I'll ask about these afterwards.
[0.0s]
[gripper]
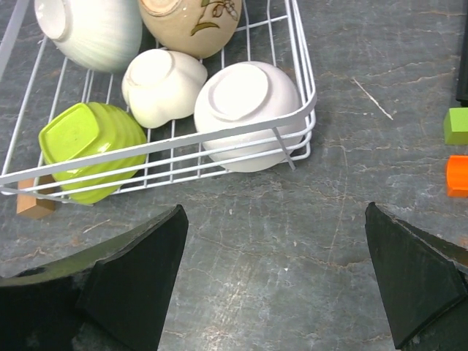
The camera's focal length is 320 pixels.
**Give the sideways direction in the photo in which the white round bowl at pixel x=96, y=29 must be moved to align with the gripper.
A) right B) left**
A

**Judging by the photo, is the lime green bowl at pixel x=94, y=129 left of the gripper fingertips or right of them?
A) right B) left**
B

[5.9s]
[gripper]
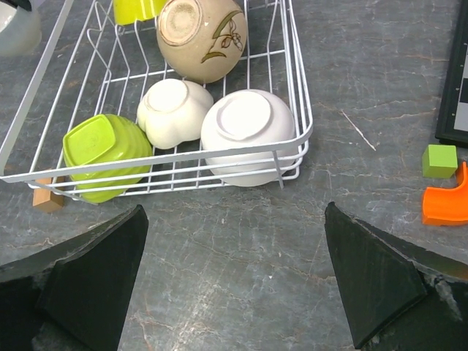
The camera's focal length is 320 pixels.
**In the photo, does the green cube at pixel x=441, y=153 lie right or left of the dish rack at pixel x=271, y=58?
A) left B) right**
B

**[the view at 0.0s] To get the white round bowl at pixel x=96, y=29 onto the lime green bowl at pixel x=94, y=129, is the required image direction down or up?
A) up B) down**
B

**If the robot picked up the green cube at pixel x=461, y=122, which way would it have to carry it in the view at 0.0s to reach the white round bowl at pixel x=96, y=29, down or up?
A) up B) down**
A

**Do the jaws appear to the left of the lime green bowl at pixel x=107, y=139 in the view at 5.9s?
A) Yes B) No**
B

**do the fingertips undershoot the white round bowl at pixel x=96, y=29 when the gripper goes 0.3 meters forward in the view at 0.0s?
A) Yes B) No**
B

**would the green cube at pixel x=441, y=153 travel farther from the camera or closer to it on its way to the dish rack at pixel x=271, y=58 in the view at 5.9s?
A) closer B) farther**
B

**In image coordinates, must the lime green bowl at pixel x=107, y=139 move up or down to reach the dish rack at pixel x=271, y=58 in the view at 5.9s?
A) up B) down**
A

